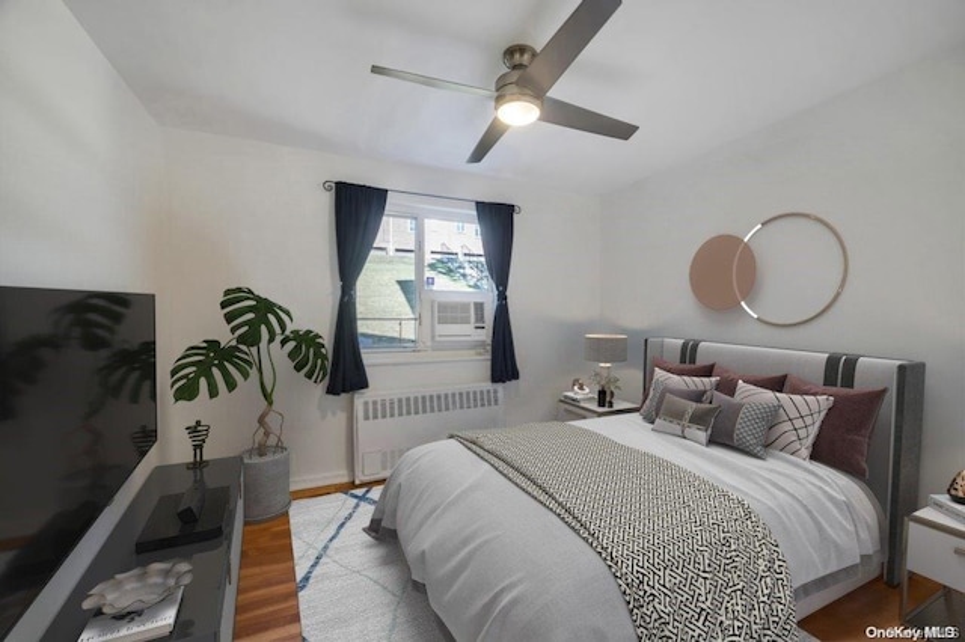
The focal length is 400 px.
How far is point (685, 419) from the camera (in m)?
2.33
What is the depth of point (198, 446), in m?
2.17
